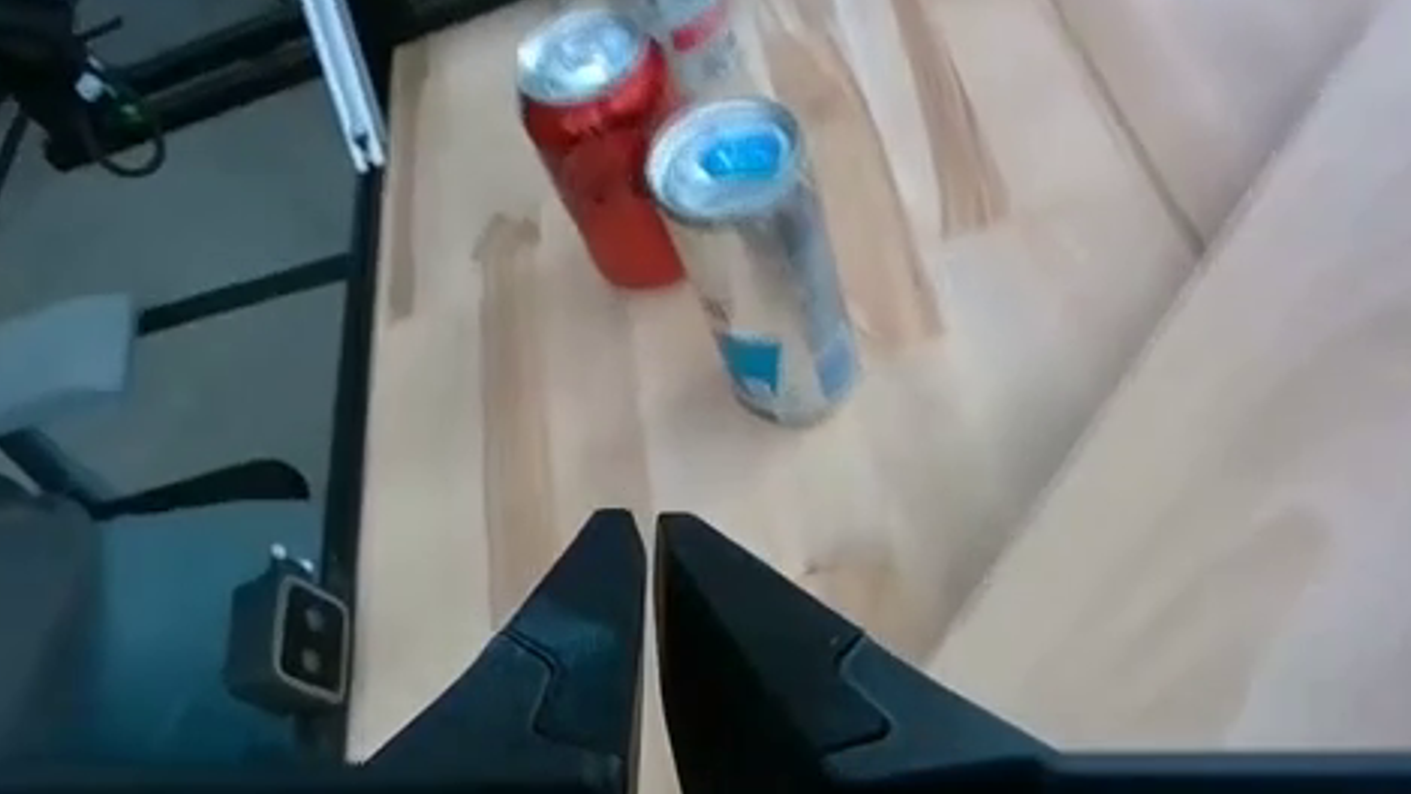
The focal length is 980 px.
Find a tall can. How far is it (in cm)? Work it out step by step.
Pixel: (729, 175)
Edge pixels: (694, 280), (828, 244)
Apparent size = √((828 − 694)² + (280 − 244)²) = 139 px
Real size ≈ 4.7 cm
Distance from the camera = focal length × real size / apparent size = 980 × 4.7 / 139 = 33.1 cm
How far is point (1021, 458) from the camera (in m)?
0.370
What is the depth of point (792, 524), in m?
0.388
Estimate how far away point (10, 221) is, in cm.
252.9
